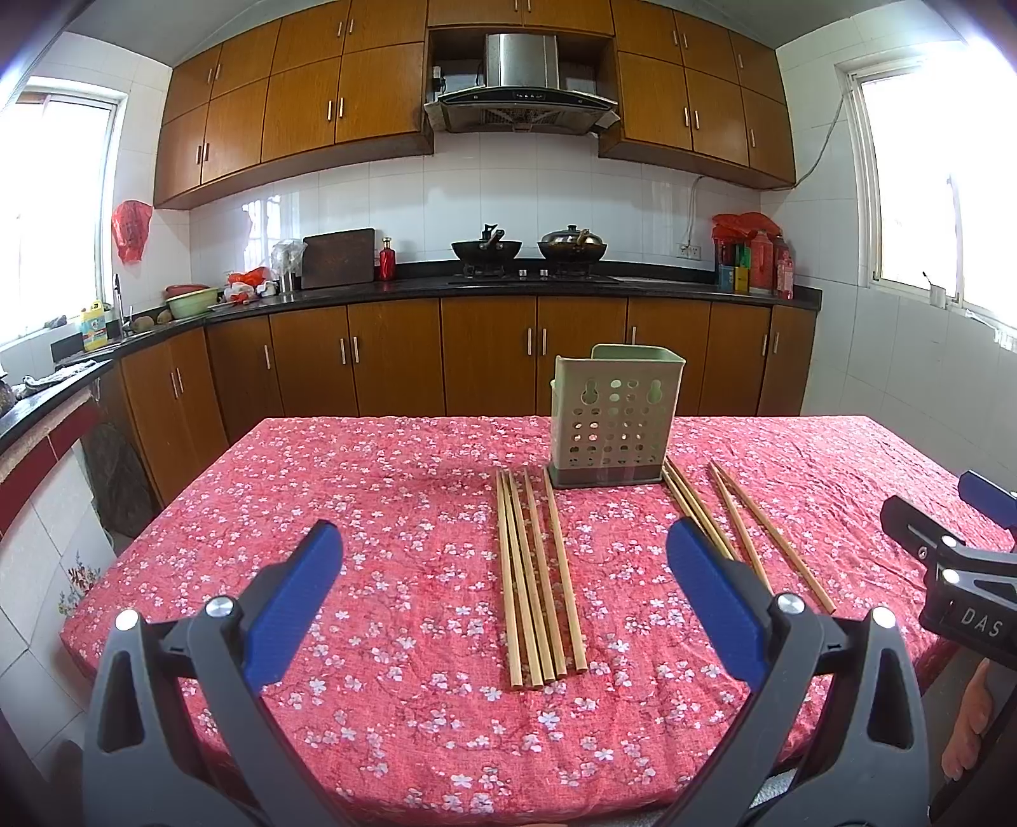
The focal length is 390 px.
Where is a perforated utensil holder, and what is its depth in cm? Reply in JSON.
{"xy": [612, 400], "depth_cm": 39.0}
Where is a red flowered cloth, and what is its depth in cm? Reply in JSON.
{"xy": [397, 705], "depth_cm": 18.7}
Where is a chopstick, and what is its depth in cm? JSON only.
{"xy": [796, 561], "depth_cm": 27.8}
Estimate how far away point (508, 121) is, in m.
1.558
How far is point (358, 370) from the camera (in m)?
1.582
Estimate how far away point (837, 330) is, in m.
1.473
